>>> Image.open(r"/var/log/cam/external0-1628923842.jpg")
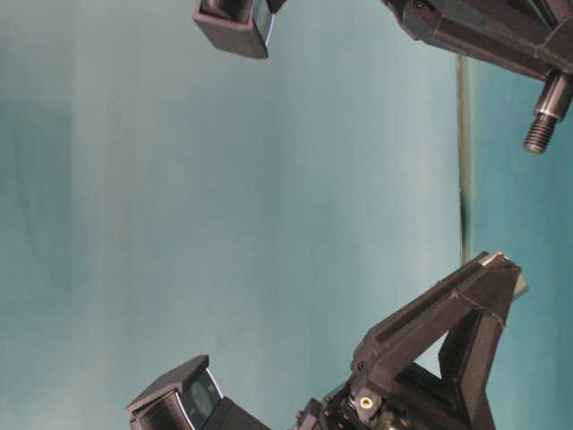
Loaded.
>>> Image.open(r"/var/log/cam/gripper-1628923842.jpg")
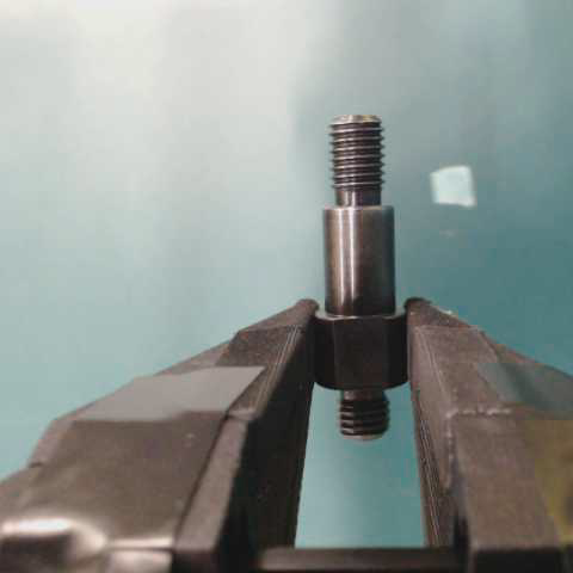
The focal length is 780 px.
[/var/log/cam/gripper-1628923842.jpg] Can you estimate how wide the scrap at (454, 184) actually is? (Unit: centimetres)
About 1.4 cm across.
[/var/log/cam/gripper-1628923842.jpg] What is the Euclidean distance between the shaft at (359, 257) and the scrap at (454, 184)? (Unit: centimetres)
Straight line: 10.2 cm.
